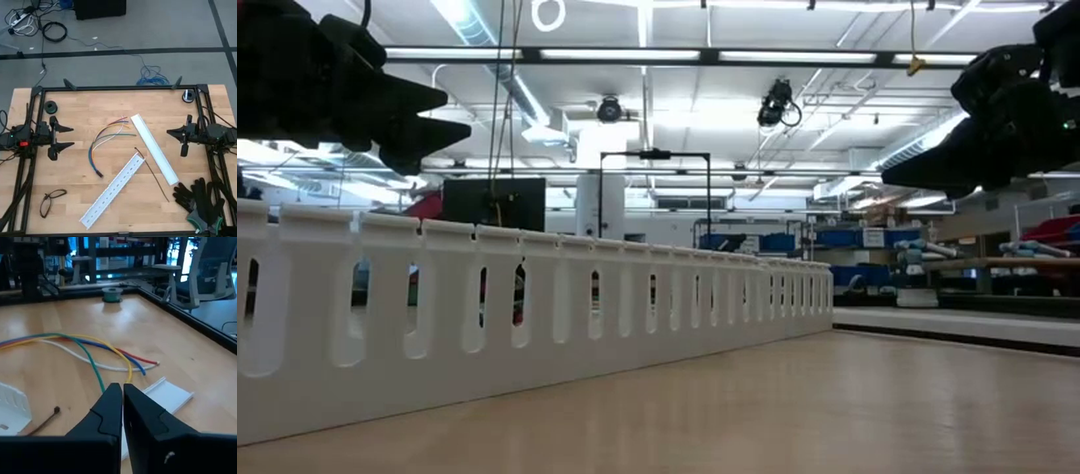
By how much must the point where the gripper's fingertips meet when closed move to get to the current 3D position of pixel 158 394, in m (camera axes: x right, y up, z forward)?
(0.061, -0.041, 0.230)

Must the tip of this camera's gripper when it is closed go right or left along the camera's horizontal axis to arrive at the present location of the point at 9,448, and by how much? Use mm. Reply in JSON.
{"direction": "left", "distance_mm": 19}

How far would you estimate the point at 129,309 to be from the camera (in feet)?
2.27

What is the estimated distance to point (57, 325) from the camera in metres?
0.55

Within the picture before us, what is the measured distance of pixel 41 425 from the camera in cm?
26.4

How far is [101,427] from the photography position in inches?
2.49

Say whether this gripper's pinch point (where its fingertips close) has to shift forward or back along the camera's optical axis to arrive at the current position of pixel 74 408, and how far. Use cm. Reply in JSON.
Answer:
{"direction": "forward", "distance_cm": 18.9}

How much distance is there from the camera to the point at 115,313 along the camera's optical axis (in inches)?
25.57

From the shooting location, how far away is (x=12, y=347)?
1.428 ft

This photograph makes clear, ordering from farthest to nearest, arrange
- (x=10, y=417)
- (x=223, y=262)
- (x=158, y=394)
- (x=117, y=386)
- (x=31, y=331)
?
(x=223, y=262), (x=31, y=331), (x=158, y=394), (x=10, y=417), (x=117, y=386)

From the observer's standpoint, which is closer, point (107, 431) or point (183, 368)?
point (107, 431)

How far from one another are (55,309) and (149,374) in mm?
412

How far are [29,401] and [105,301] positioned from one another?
51.0 centimetres

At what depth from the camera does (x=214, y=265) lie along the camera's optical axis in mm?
1865

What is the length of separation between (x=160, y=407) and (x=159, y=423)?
0.040 feet

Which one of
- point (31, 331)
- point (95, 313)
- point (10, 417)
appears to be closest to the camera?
point (10, 417)

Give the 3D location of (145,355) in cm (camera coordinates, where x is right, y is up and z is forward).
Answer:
(5.5, -0.1, 44.9)

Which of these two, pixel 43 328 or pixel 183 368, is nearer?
pixel 183 368

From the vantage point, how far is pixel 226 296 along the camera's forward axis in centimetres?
199.0

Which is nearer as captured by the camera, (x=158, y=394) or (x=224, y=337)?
(x=158, y=394)

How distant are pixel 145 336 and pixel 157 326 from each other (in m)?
0.08

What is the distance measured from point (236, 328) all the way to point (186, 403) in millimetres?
2503

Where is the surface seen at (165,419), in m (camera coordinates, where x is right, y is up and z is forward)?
(0.015, -0.020, 0.070)

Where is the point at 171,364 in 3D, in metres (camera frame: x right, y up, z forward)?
(0.101, -0.017, 0.428)

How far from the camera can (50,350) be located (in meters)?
0.44

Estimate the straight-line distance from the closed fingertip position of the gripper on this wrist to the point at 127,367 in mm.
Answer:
296

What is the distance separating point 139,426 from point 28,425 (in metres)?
0.24
